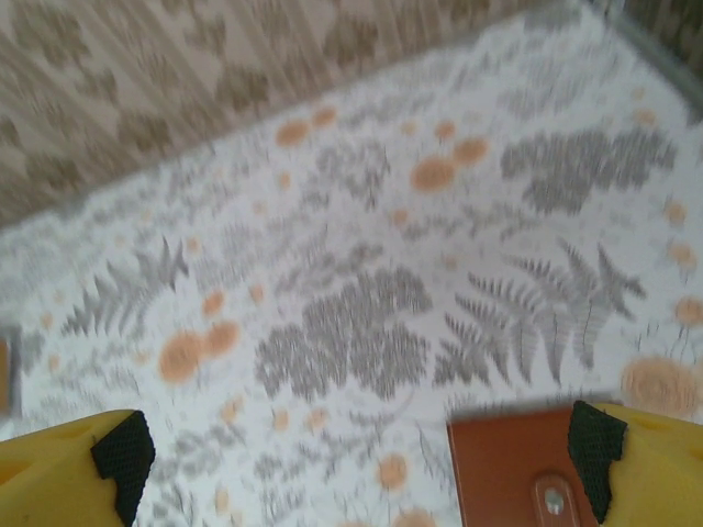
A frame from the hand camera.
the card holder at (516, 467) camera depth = 25.1 cm
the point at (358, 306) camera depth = 35.3 cm
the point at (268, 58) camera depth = 49.3 cm
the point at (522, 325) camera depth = 30.5 cm
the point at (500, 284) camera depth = 32.5 cm
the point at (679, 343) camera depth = 27.0 cm
